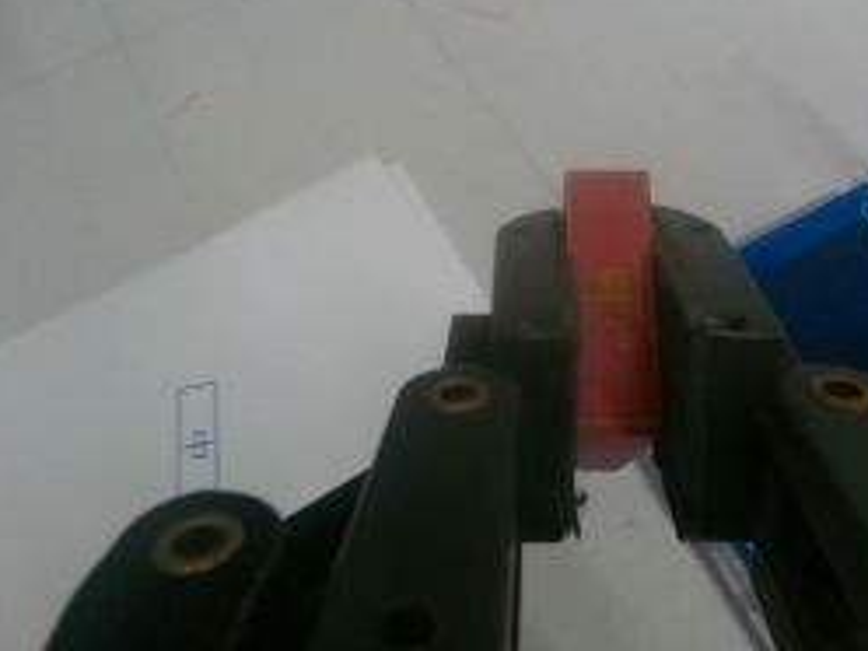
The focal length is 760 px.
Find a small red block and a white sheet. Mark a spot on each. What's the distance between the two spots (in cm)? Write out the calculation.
Small red block: at (607, 271), depth ≈ 9.5 cm
White sheet: at (141, 390), depth ≈ 19.1 cm
Difference across the image ≈ 11.4 cm
Depth difference = 19.1 - 9.5 = 9.6 cm
Straight-line distance = √(difference across the image² + depth difference²) = √(11.4² + 9.6²) = 14.9 cm
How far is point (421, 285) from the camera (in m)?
0.203
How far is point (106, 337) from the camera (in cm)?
19.9
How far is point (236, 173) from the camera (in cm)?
22.8
